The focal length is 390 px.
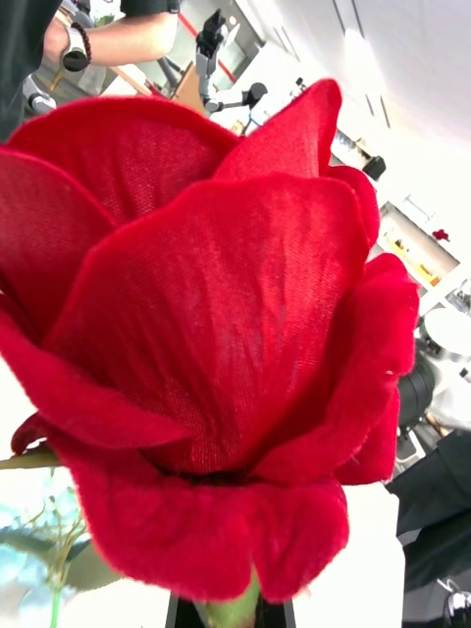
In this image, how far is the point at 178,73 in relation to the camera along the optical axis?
4.993 m

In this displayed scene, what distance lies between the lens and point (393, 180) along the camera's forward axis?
4.813 meters

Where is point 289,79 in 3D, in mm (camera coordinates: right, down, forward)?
(726, -3016, 4901)

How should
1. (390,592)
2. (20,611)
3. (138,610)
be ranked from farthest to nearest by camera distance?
(390,592)
(138,610)
(20,611)

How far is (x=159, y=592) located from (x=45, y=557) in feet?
0.533

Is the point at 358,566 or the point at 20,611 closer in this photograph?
the point at 20,611

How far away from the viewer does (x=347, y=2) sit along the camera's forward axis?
3.214 meters

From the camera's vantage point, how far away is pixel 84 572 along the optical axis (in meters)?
0.361

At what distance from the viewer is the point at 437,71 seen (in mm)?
2951

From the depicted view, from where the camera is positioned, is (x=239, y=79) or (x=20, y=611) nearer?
(x=20, y=611)

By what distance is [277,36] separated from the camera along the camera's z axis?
489.1cm

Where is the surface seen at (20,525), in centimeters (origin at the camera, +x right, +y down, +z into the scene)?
(-18.1, 17.9, 32.2)

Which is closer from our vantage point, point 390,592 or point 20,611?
point 20,611

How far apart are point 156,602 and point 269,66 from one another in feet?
19.183

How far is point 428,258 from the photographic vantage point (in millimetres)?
4640

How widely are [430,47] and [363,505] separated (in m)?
3.318

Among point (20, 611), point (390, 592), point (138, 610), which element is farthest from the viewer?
point (390, 592)

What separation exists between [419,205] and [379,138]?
1.052 metres

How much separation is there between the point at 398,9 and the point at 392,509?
3391 millimetres

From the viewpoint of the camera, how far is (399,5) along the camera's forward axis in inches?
106.37

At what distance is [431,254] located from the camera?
4.625m

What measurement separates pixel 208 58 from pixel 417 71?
91.31 inches

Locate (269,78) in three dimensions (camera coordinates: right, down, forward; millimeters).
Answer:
(470, -3102, 5000)
